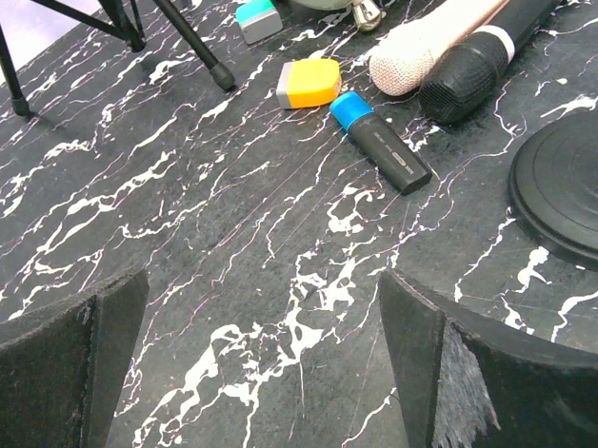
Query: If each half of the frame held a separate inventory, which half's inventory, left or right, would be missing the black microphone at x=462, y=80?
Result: left
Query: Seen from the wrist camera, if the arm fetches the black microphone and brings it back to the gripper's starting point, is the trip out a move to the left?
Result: no
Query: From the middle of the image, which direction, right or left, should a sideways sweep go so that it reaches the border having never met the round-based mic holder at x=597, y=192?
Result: left
